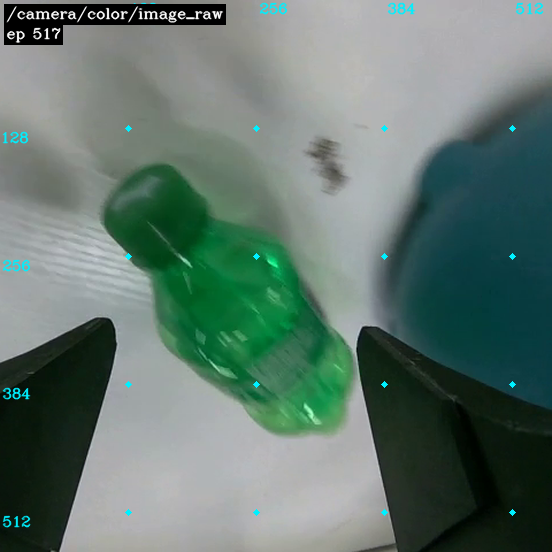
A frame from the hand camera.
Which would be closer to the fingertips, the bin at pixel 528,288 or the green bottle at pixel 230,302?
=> The green bottle.
